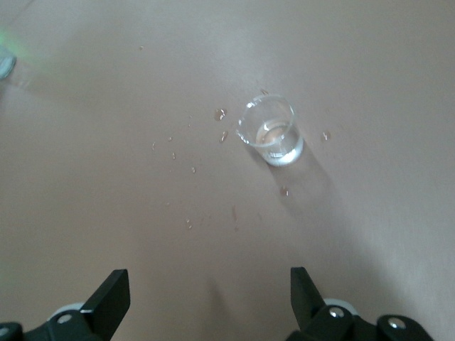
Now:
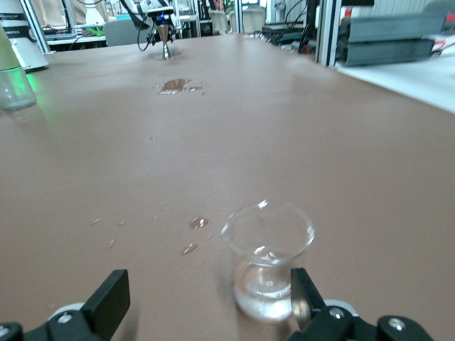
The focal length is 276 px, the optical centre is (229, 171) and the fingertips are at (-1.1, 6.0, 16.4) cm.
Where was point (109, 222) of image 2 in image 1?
[162, 142]
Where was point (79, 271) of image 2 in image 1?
[168, 180]
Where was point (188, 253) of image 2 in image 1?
[225, 140]
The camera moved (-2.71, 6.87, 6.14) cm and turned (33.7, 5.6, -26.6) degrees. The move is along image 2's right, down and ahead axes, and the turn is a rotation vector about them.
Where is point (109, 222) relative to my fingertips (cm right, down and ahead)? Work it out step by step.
Match in image 1: (162, 142)
Lens distortion: small
With the camera's turn undone = (162, 142) rotated by (-33.7, -5.6, 26.6) degrees = (108, 271)
Disparity in y = 271 - 222 = 49 px
Pixels from centre = 271 - 171 = 100 px
Depth = (focal length × move down - pixels from centre × move ahead) / disparity = (276 × 6.87 - 100 × 6.14) / 49 = (1896.12 - 614) / 49 = 1282.12 / 49 = 26.2 cm
Right of the camera = (x - centre x) × depth / focal length = (109 - 229) × 26.2 / 276 = -11.4 cm
Down from the camera = (y - centre y) × depth / focal length = (222 - 171) × 26.2 / 276 = 4.8 cm
From the fingertips = (right, down, depth) - fingertips = (-11.4, 4.8, 26.2) - (-1.1, 6.0, 16.4) = (-10.3, -1.2, 9.8) cm
Between the fingers? no
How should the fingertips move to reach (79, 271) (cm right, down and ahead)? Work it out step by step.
Match in image 1: (168, 180)
Lens distortion: small
With the camera's turn undone = (168, 180) rotated by (-33.7, -5.6, 26.6) degrees = (85, 318)
Disparity in y = 318 - 271 = 47 px
Pixels from centre = 318 - 171 = 147 px
Depth = (focal length × move down - pixels from centre × move ahead) / disparity = (276 × 6.87 - 147 × 6.14) / 47 = (1896.12 - 902.58) / 47 = 993.54 / 47 = 21.1 cm
Right of the camera = (x - centre x) × depth / focal length = (79 - 229) × 21.1 / 276 = -11.5 cm
Down from the camera = (y - centre y) × depth / focal length = (271 - 171) × 21.1 / 276 = 7.6 cm
From the fingertips = (right, down, depth) - fingertips = (-11.5, 7.6, 21.1) - (-1.1, 6.0, 16.4) = (-10.4, 1.6, 4.7) cm
Between the fingers? no
